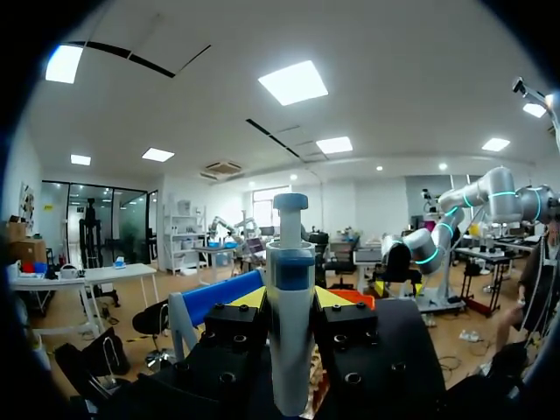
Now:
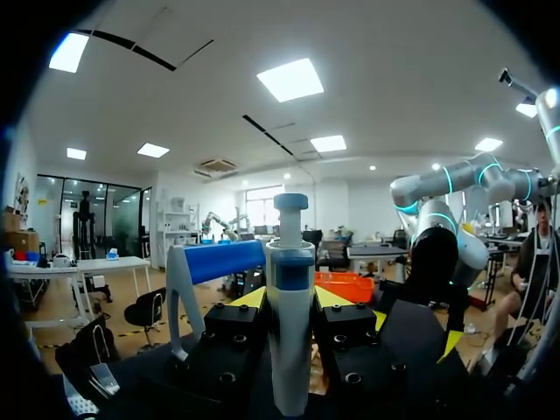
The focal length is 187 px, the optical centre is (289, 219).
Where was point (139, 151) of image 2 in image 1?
[144, 156]
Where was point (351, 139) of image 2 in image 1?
[357, 141]
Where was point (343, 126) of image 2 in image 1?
[348, 128]
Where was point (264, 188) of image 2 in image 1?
[271, 189]
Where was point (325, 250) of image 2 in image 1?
[331, 253]
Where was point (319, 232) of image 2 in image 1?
[326, 234]
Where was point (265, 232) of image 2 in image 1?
[272, 233]
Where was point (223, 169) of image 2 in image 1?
[229, 171]
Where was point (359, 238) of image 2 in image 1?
[366, 240]
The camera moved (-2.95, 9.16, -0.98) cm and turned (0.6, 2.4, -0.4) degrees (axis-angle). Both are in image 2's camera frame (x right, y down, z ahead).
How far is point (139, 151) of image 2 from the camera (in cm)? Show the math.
In image 1: (144, 156)
Lens distortion: too large to triangulate
Depth ≈ 264.4 cm
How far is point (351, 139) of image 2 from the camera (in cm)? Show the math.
In image 1: (357, 141)
Lens distortion: too large to triangulate
Depth ≈ 310.5 cm
